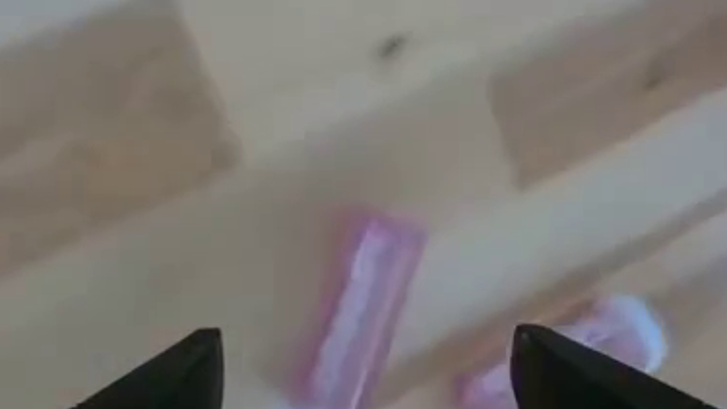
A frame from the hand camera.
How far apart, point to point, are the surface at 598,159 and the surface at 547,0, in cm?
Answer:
5.3 cm
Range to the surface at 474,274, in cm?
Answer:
19.6 cm
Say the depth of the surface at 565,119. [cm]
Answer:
20.0 cm
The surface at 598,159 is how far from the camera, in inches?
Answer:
8.2 in
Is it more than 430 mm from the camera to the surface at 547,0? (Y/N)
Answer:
N
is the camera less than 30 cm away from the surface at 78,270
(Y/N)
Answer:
Y
